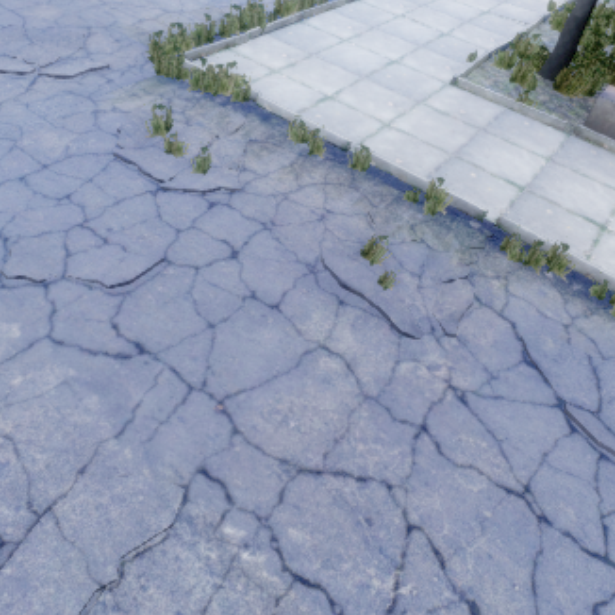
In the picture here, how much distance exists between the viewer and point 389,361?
17.7ft

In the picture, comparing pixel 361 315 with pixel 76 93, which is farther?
pixel 76 93

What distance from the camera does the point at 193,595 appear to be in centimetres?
391

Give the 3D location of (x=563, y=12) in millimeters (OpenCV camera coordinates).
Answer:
(5331, -6213, 12236)

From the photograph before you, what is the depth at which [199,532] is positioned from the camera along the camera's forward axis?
13.6ft

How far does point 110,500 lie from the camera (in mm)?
4125

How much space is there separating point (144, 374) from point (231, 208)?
2.30 metres

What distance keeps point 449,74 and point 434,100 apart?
3.73 ft

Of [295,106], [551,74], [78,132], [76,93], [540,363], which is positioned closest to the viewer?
[540,363]

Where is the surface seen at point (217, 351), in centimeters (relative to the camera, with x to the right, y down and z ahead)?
(-77, 34, 513)

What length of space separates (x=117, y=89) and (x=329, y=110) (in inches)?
116

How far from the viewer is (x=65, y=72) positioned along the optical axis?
7675 millimetres

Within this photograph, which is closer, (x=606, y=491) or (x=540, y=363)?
(x=606, y=491)

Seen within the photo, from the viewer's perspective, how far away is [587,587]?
4442 millimetres

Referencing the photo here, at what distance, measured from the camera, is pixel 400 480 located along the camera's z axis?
4.68 metres

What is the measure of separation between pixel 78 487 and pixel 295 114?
5.39 meters

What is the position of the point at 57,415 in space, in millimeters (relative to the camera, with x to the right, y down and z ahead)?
(-1844, 767, 4474)

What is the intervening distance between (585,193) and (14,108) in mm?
7318

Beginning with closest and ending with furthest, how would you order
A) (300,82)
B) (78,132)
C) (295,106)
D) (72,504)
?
(72,504), (78,132), (295,106), (300,82)

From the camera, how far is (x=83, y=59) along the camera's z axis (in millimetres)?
8120

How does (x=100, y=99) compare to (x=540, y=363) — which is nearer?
(x=540, y=363)

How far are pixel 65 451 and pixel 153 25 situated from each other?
24.9 feet

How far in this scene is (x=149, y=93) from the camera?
25.5 ft
